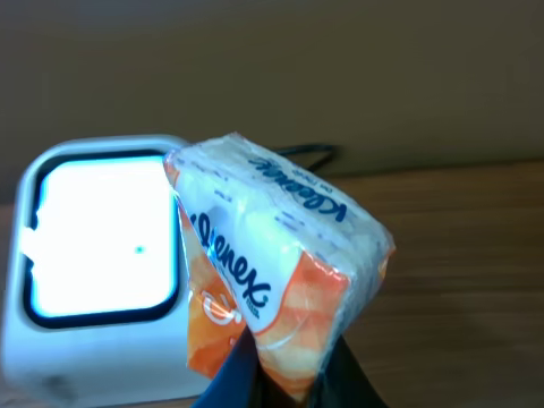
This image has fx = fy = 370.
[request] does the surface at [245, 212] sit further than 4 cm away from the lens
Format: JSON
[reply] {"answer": true}
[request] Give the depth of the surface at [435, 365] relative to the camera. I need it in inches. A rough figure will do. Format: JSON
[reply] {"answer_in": 8}
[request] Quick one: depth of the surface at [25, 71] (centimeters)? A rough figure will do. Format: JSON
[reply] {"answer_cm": 22}
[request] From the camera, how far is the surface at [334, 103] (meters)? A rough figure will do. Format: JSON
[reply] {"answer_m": 0.25}
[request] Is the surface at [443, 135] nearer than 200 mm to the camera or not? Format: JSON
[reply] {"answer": false}
